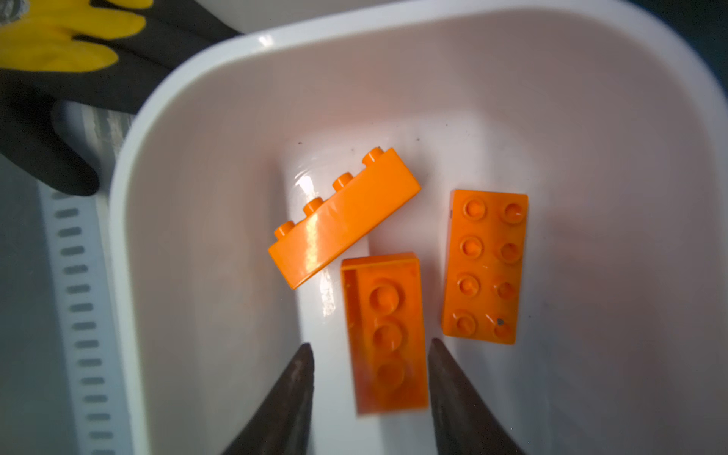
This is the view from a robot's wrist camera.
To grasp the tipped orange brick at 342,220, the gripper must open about 0.019 m.
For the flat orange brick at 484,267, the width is 0.032 m.
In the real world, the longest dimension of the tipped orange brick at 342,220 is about 0.063 m.
